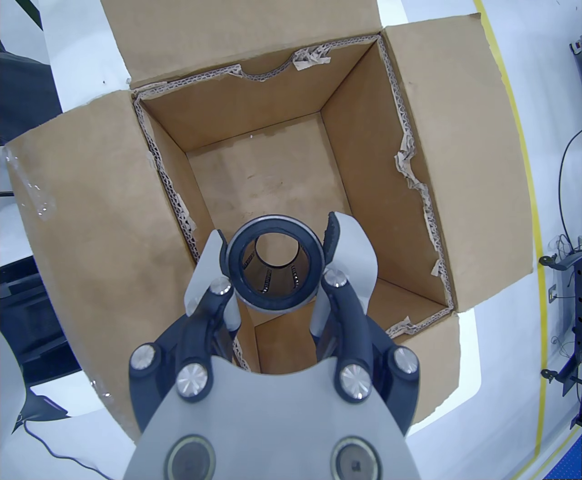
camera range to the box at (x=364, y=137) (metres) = 0.264
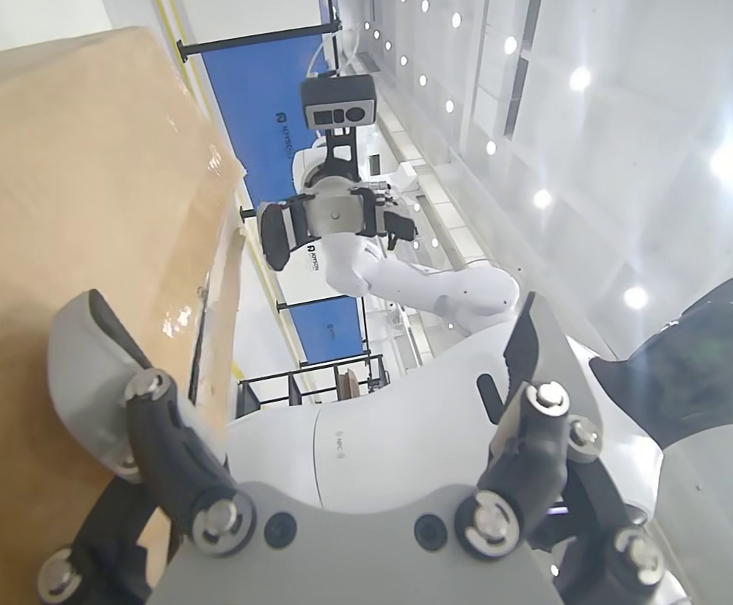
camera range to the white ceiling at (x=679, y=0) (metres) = 2.712
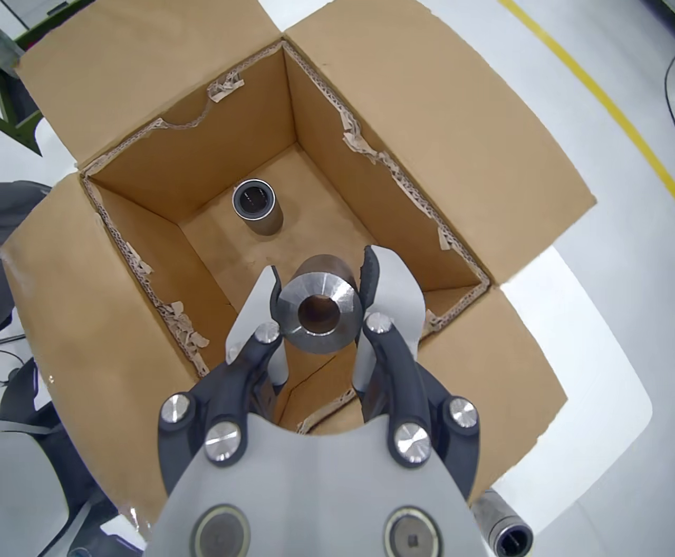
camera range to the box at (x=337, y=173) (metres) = 0.325
